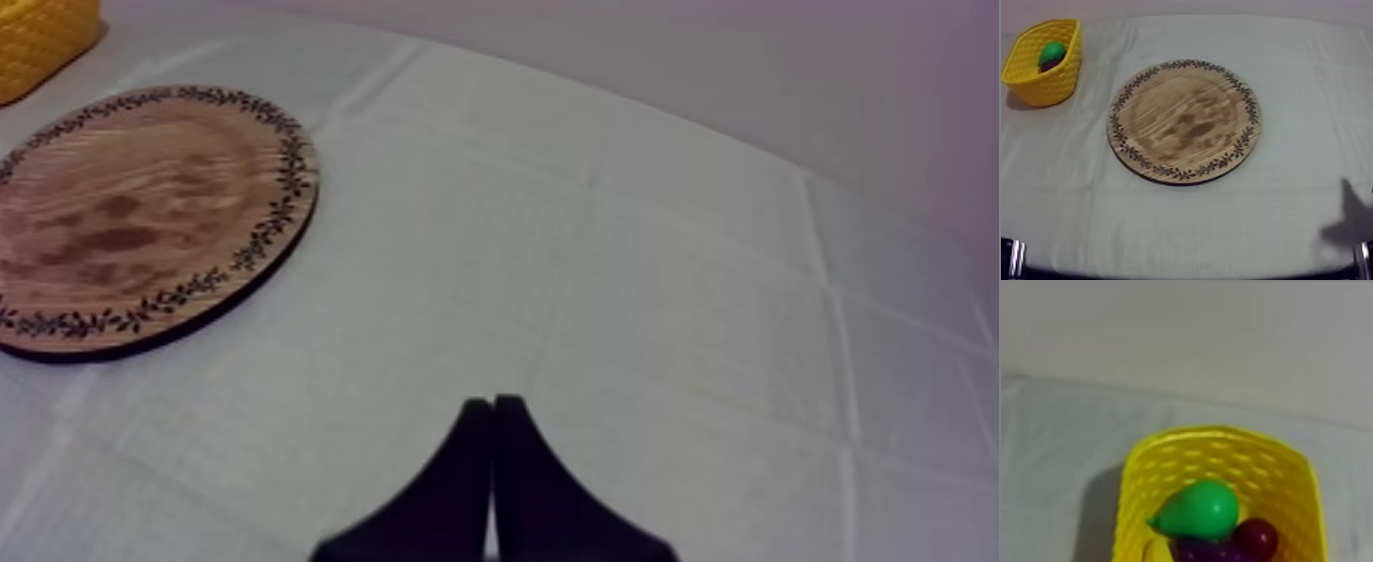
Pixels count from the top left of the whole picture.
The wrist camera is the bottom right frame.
Prompt: Does the green pear near (x=1198, y=510) measure wider than 200 mm across?
A. Yes
B. No
Response: B

Prompt: Give me the direct distance from the small red fruit near (x=1257, y=536) to the green pear near (x=1198, y=510).
A. 69 mm
B. 111 mm
C. 43 mm
Response: A

